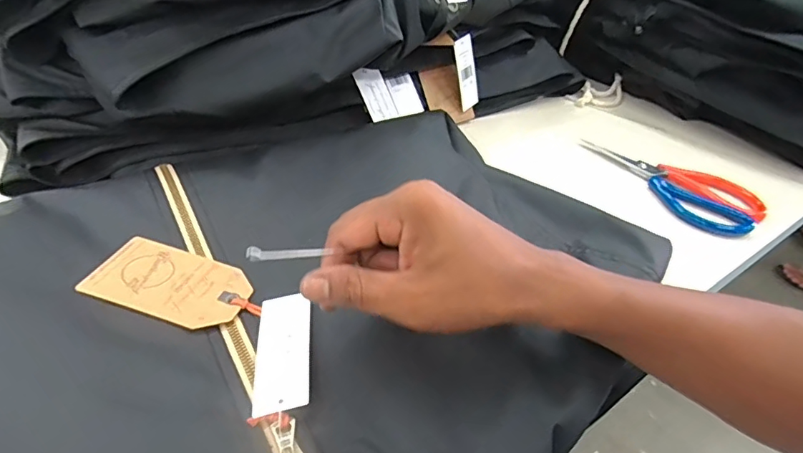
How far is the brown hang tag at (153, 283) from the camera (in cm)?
33.0
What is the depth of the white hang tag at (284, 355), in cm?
29.6
